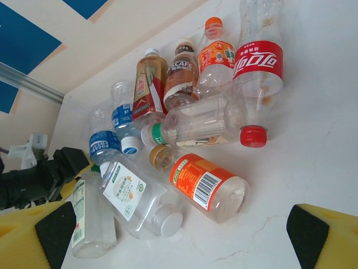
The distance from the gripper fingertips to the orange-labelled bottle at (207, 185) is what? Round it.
Approx. 15 centimeters

